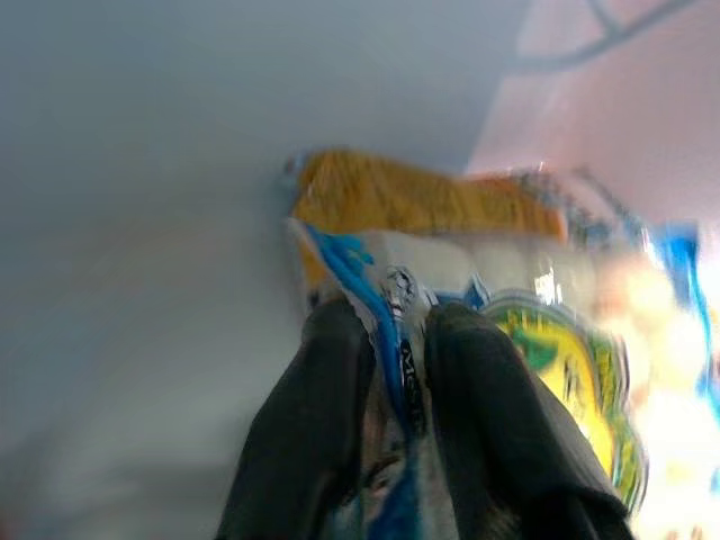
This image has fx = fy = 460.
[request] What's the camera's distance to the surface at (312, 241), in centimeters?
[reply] Approximately 11.7 centimeters.
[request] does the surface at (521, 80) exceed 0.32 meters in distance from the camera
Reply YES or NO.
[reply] NO.
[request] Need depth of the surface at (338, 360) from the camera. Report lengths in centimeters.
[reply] Approximately 7.1 centimeters.
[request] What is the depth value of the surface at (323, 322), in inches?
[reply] Approximately 3.1 inches.
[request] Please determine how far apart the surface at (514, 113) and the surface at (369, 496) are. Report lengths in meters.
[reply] Approximately 0.185 meters.
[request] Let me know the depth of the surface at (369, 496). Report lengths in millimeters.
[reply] Approximately 85 millimeters.
